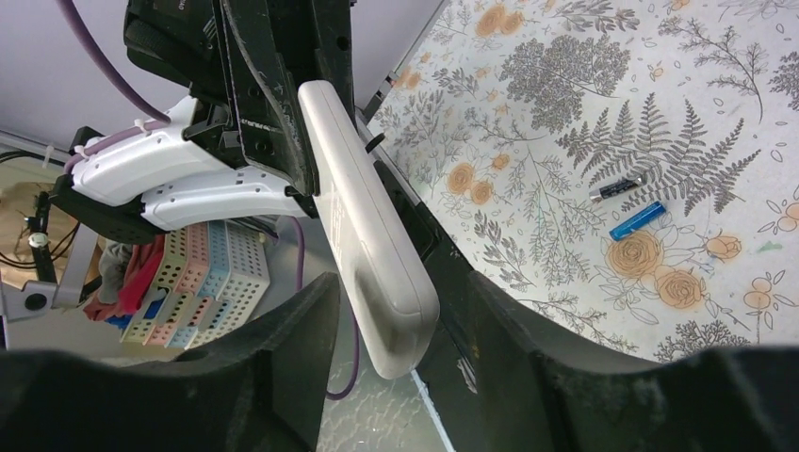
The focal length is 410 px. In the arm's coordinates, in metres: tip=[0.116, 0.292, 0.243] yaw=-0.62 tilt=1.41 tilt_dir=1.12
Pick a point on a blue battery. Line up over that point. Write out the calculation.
Blue battery: at (639, 220)
Where the gripper would land: (401, 280)
Error right in the image: about 0.024 m
Error up in the image: about 0.096 m
Image right, in the arm's axes = (cos(yaw), sin(yaw)) = (cos(-0.62), sin(-0.62)) = (0.814, -0.581)
Image up, in the arm's axes = (-sin(yaw), cos(yaw)) = (0.581, 0.814)
Move = error right * image right + error up * image up = 0.024 * (0.814, -0.581) + 0.096 * (0.581, 0.814) = (0.075, 0.064) m
Target = tip + move = (0.116, 0.292) + (0.075, 0.064) = (0.191, 0.356) m
Distance to move = sqrt(0.075^2 + 0.064^2) = 0.099 m
Lined up before the move (within 0.02 m)? 0.099 >= 0.02, so no
